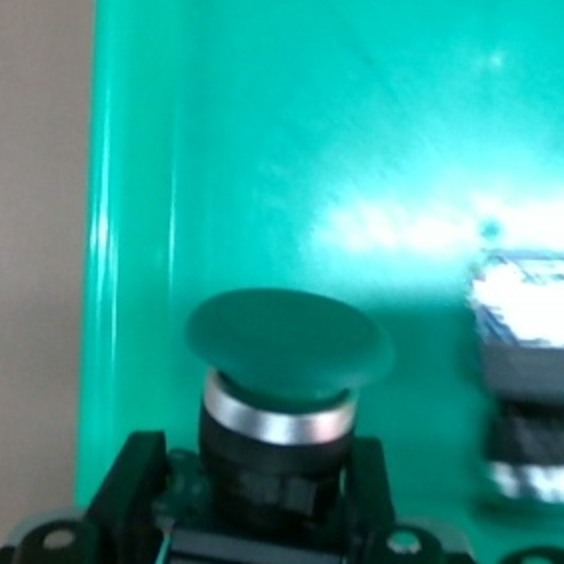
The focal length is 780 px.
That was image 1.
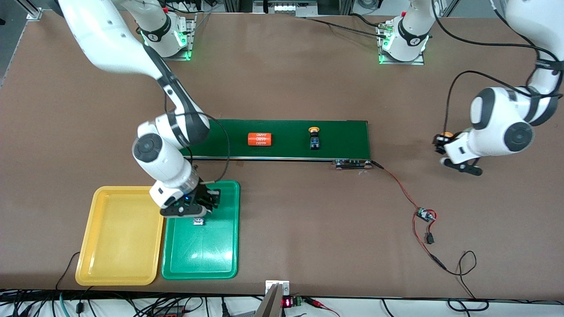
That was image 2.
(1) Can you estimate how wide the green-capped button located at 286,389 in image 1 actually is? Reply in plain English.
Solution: The width across the green-capped button located at 286,389 in image 1 works out to 1.5 inches.
